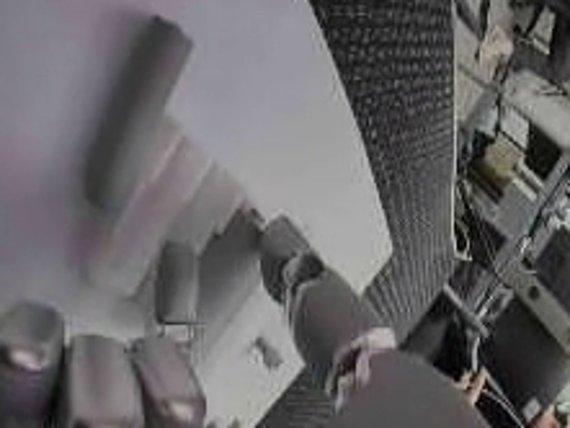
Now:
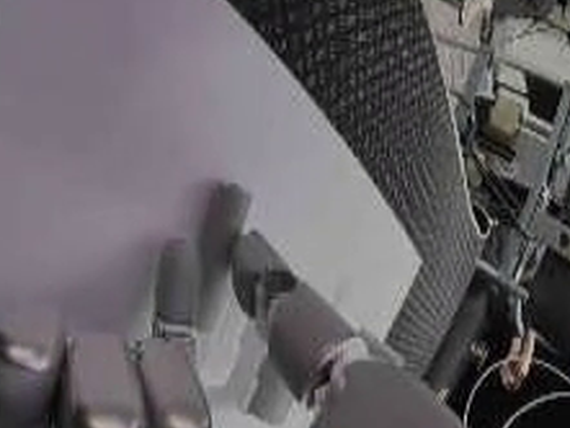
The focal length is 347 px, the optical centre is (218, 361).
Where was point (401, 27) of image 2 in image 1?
[425, 7]
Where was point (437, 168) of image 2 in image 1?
[429, 169]
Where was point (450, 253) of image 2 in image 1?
[422, 255]
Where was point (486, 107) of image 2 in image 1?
[484, 142]
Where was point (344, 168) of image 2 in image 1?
[338, 121]
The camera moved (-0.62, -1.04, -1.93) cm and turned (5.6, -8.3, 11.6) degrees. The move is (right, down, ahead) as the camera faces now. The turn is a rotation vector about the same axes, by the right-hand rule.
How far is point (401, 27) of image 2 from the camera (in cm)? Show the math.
Match in image 1: (425, 7)
Lens distortion: too large to triangulate
Estimated depth ≈ 16.3 cm
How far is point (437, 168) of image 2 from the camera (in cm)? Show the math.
Match in image 1: (429, 169)
Lens distortion: too large to triangulate
Estimated depth ≈ 27.4 cm
